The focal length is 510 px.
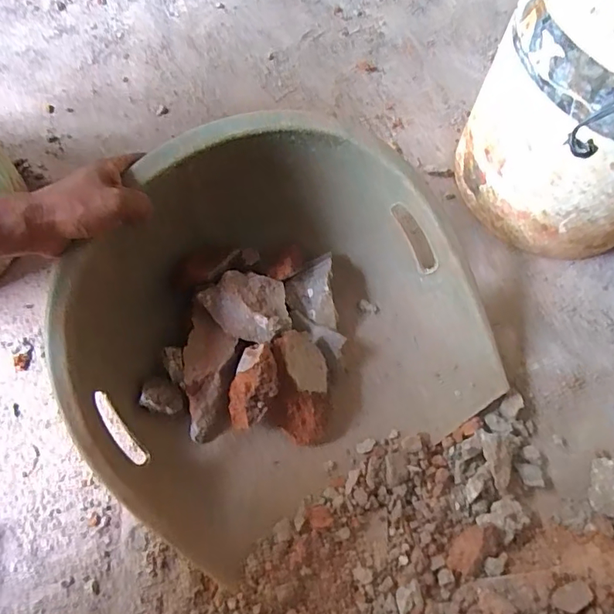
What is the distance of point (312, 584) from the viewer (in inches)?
18.96

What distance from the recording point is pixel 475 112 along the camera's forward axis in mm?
664

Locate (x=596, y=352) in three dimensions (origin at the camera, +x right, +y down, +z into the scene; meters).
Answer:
(0.356, 0.056, 0.625)

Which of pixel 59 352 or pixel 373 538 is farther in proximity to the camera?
pixel 373 538

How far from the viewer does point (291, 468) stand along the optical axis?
21.25 inches

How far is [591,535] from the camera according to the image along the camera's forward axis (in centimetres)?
52.5

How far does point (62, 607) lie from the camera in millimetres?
486

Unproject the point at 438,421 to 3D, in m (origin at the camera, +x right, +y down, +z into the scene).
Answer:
(0.145, 0.127, 0.563)

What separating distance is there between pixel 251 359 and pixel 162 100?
433mm

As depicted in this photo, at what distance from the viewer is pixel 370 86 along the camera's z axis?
778mm

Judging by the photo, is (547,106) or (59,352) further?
(547,106)

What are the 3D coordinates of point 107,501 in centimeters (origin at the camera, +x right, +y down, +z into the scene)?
(-20.6, 20.1, 52.6)

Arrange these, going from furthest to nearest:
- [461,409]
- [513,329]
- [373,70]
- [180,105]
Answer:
[373,70] → [180,105] → [513,329] → [461,409]

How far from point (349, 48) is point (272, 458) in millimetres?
654

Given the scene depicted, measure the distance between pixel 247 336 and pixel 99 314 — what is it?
14.9cm

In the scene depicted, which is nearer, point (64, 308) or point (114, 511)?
point (64, 308)

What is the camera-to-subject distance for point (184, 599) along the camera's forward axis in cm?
48.7

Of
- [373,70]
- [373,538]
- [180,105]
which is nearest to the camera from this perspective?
[373,538]

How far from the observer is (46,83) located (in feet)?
2.392

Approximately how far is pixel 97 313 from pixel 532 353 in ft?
1.624

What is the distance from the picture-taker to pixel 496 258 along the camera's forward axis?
670 millimetres

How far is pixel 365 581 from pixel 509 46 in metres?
0.582

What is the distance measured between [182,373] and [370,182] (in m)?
0.290
